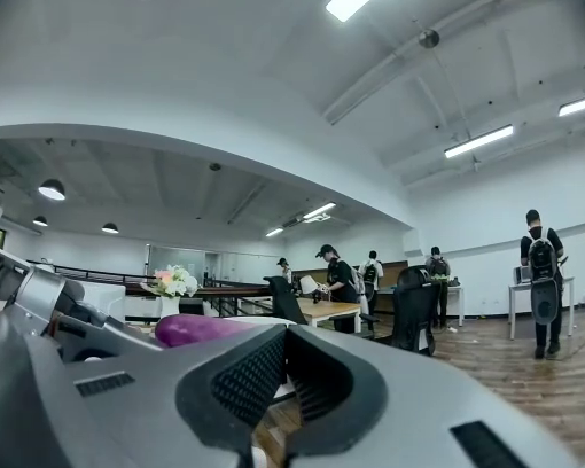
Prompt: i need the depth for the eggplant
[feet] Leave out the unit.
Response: 0.5

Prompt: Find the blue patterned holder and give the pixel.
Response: Not in this picture

